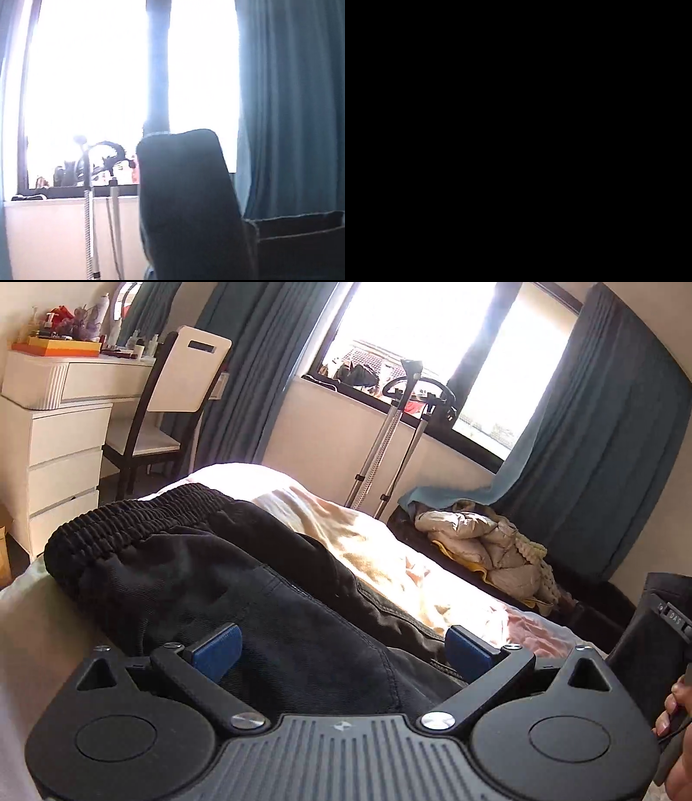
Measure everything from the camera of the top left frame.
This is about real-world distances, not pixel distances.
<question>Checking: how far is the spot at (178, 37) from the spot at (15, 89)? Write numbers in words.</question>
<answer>ninety-nine centimetres</answer>
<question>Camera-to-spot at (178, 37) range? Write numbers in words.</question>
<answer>one hundred ninety-three centimetres</answer>
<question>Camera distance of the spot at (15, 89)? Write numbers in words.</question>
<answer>one hundred eighty-five centimetres</answer>
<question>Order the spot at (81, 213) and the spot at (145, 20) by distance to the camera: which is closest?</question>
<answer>the spot at (81, 213)</answer>
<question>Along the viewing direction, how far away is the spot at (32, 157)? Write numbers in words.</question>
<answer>one hundred ninety-three centimetres</answer>
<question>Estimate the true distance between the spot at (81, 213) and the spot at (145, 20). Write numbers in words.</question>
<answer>one hundred fourteen centimetres</answer>
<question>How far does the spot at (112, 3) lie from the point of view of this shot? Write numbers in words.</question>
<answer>two hundred two centimetres</answer>
